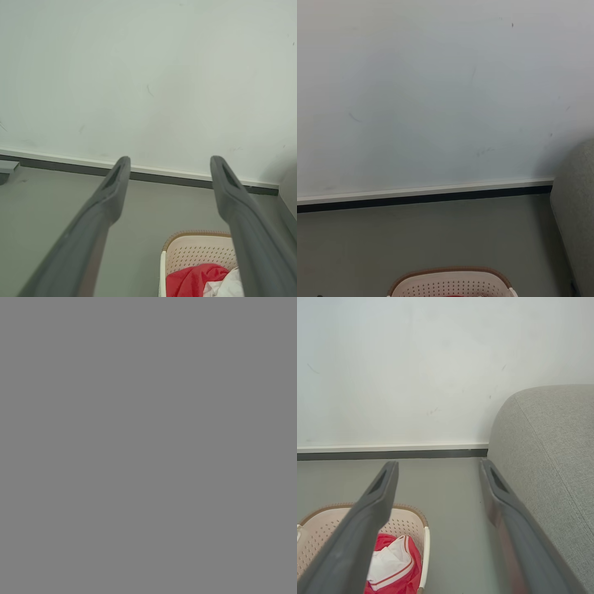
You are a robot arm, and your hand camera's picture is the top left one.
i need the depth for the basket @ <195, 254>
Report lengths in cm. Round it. 48
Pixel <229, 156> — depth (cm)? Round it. 73
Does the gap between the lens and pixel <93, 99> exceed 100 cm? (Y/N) N
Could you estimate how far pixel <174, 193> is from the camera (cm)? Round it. 75
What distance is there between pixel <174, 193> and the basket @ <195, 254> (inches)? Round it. 11
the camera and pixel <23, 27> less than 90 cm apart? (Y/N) Y
